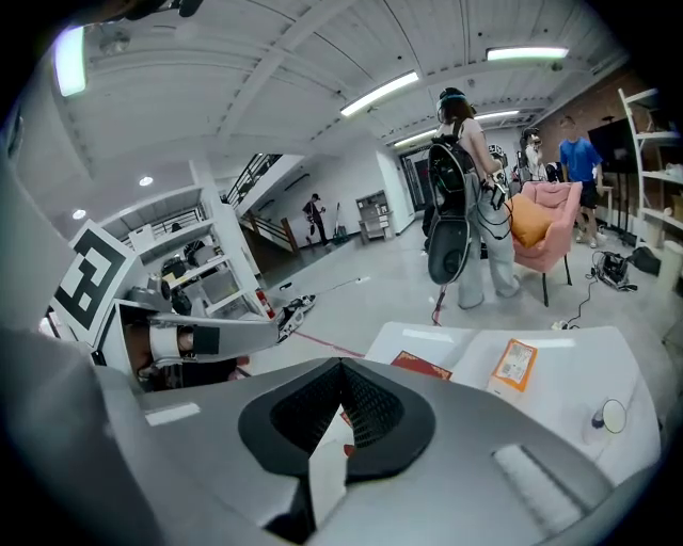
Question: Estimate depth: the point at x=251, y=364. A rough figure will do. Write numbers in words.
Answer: One hundred thirty-four centimetres

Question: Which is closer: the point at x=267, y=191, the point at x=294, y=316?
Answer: The point at x=294, y=316

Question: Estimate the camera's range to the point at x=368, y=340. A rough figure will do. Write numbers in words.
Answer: One hundred twenty centimetres

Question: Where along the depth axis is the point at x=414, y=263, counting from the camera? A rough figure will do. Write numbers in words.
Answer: Two hundred seventeen centimetres

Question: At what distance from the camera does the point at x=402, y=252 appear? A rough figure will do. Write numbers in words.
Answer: Two hundred eighty centimetres

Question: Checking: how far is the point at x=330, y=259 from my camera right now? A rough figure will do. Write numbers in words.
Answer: Three hundred forty-four centimetres

